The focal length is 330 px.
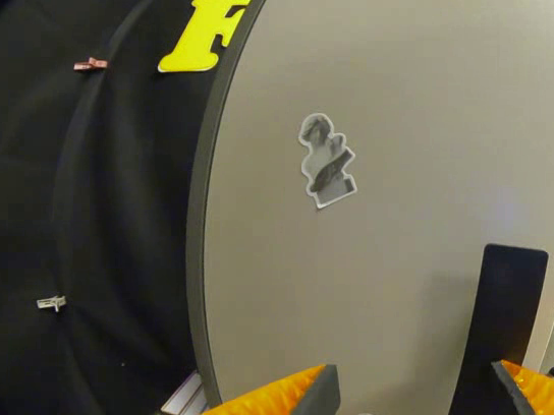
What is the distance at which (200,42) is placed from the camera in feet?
2.746

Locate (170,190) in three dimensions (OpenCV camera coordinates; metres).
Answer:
(-0.291, -0.049, 0.841)

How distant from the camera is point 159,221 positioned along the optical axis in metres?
0.844

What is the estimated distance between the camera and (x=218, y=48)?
2.716ft

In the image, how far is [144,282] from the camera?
85.2 cm

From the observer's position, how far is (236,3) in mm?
824

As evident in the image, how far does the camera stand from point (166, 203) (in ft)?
2.763

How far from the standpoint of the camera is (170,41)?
849 mm

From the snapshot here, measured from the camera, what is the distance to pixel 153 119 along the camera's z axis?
848mm

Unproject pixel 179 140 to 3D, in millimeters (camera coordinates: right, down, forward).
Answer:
(-275, -193, 837)

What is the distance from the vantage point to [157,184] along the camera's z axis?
2.773 feet
